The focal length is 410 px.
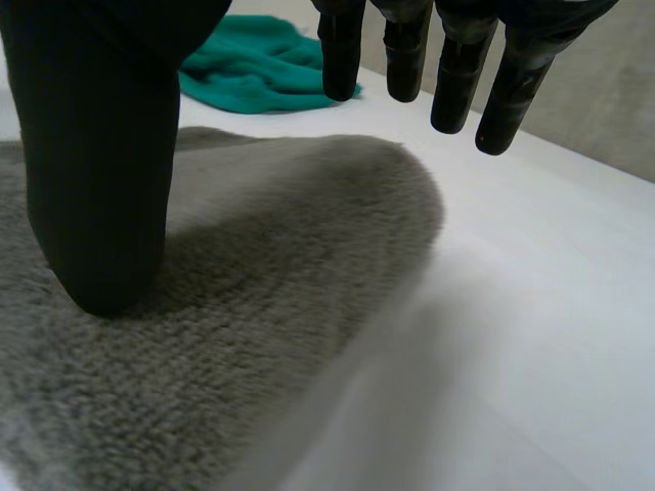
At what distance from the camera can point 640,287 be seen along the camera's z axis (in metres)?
0.285

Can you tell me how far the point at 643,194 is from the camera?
0.483m

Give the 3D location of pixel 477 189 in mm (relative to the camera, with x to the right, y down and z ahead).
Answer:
(144, -49, 377)

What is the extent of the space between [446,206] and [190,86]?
0.996 ft

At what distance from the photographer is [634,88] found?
1.748ft

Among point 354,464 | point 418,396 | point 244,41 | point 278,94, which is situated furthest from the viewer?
point 244,41

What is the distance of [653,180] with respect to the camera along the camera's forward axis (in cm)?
54.0

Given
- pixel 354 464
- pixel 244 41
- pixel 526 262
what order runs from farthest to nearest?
pixel 244 41
pixel 526 262
pixel 354 464

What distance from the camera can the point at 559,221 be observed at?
1.159 feet

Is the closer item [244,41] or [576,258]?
[576,258]

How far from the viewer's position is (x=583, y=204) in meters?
0.404

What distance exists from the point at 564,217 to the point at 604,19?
0.362 m

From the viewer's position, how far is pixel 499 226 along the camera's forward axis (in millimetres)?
322

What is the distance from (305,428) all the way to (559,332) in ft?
0.523

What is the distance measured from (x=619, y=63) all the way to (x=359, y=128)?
1.251 ft

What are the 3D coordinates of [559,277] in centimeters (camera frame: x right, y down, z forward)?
(16.1, 2.4, 27.4)

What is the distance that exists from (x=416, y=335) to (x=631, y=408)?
106 mm

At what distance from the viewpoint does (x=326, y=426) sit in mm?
155

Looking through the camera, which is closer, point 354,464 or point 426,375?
point 354,464

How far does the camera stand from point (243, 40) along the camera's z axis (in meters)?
0.552

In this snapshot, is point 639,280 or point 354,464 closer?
point 354,464

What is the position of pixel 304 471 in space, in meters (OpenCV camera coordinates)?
(-0.007, 0.080, 0.140)

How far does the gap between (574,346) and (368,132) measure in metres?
0.307
